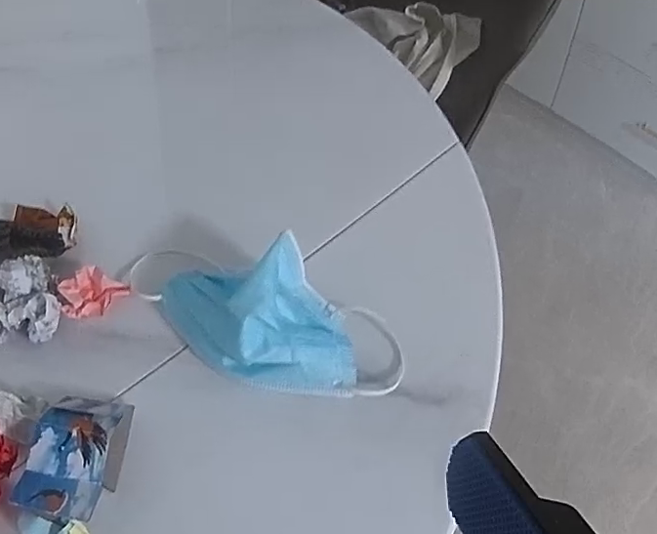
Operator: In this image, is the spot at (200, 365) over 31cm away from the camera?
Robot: Yep.
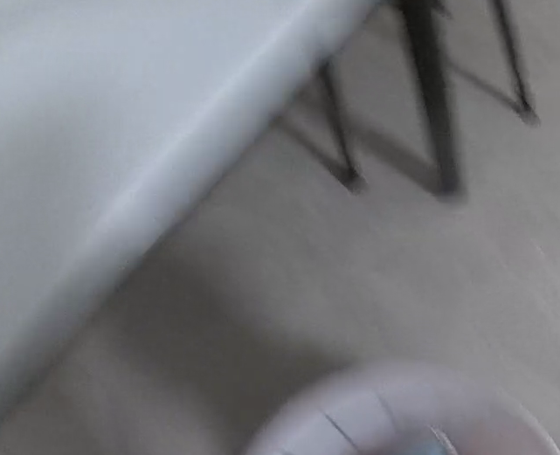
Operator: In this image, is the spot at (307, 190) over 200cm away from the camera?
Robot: Nope.
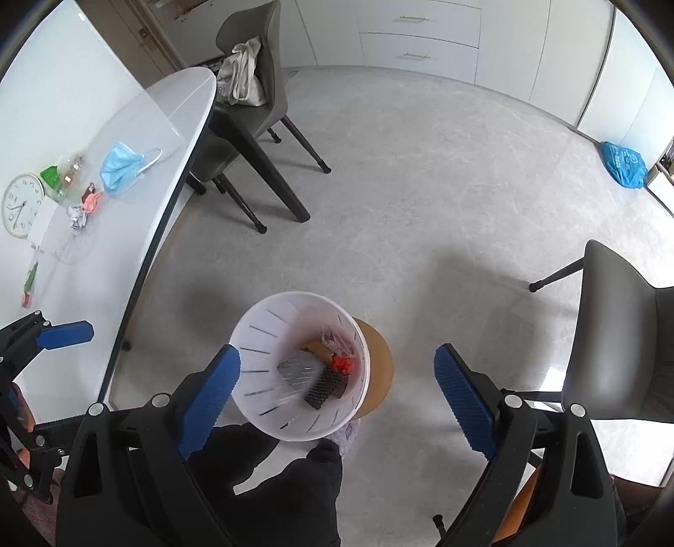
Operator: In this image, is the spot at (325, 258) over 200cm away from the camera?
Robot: Nope.
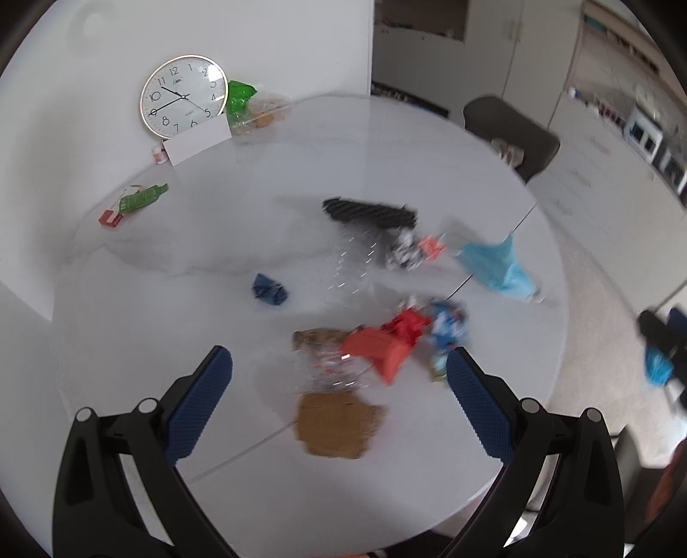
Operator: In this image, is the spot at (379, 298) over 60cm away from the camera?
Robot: Nope.
